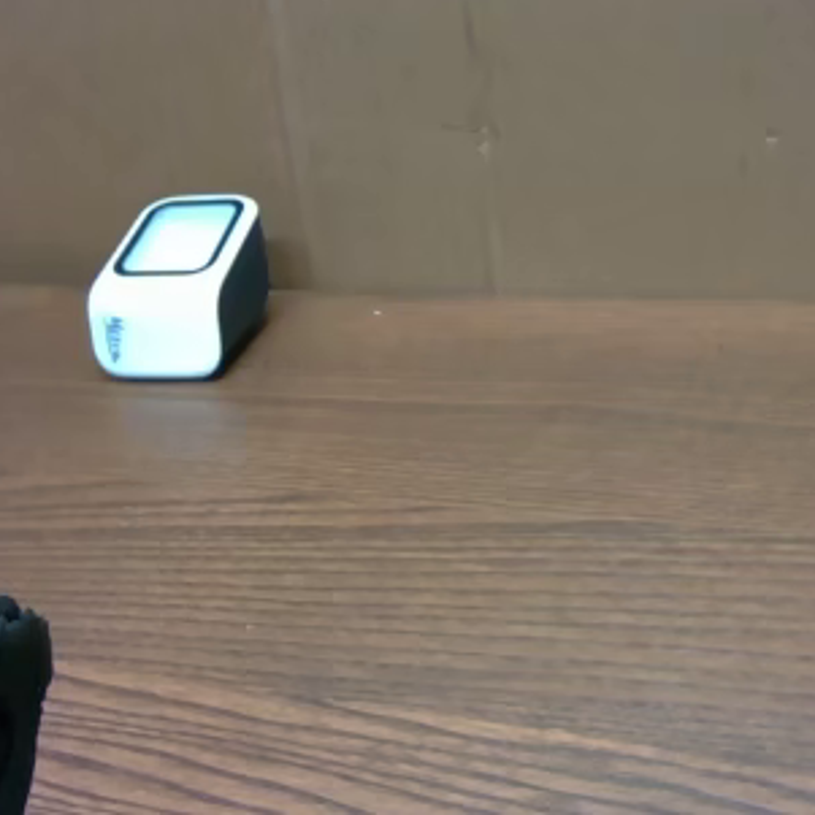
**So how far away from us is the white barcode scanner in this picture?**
550 mm.

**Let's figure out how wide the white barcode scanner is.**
111 mm.

